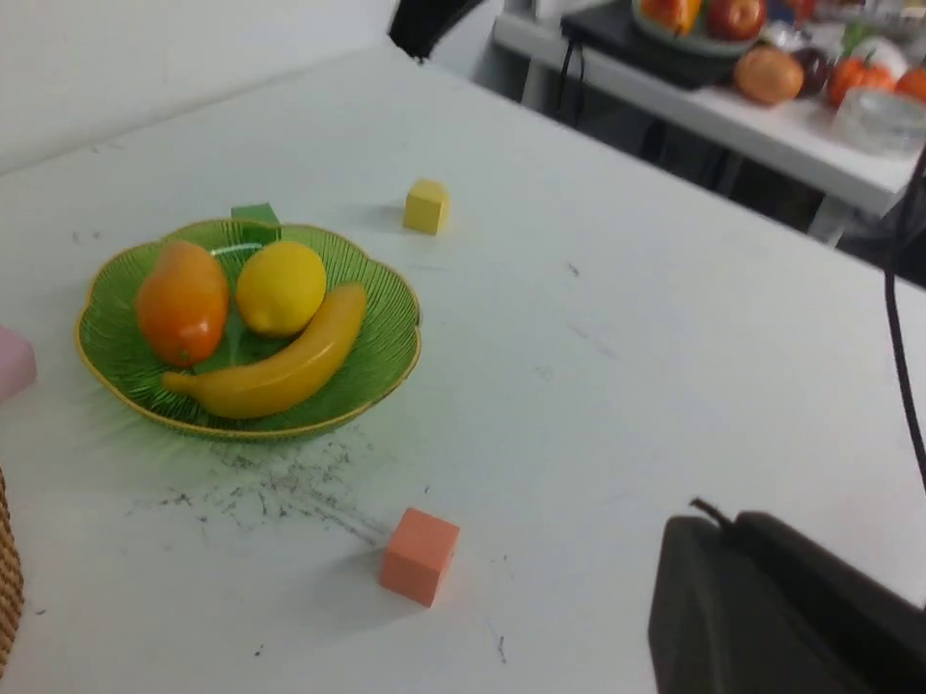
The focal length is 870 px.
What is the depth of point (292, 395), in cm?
60.8
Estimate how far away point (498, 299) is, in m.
0.767
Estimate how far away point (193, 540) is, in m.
0.541
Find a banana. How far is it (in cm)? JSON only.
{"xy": [248, 391], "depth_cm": 58.9}
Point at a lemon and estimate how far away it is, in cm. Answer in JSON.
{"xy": [283, 280], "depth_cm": 63.5}
